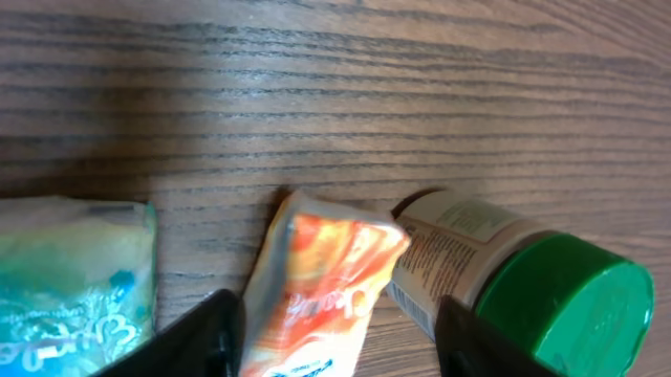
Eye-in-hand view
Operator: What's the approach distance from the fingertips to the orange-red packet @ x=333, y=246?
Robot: 0.032 m.
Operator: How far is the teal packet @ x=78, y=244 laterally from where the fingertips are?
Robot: Left: 0.069 m.
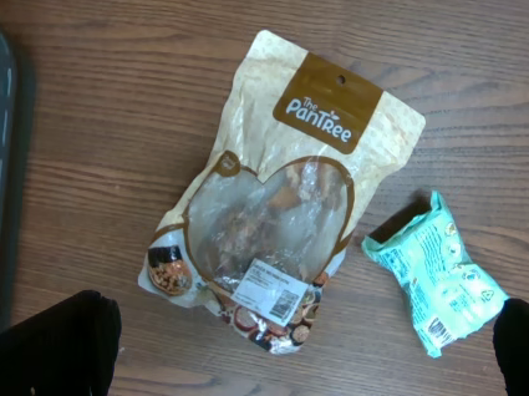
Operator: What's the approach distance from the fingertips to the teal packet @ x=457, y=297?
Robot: 0.167 m.
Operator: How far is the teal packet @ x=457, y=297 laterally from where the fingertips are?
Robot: Right: 0.120 m.
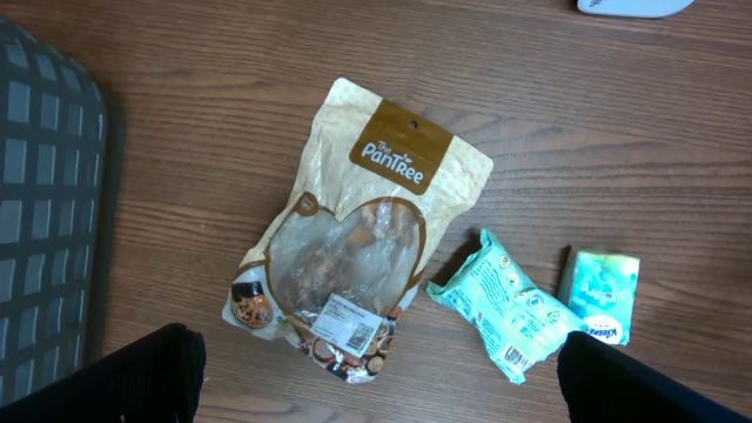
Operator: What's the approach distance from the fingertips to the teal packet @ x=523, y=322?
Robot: 0.169 m.
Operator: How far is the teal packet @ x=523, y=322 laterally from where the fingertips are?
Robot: Right: 0.120 m.
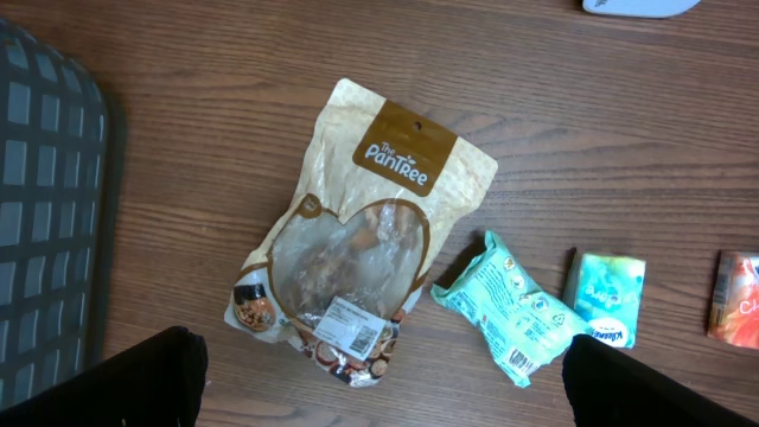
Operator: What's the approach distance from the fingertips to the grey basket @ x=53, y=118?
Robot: 0.180 m.
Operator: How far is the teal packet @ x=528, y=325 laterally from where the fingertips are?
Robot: Right: 0.120 m.
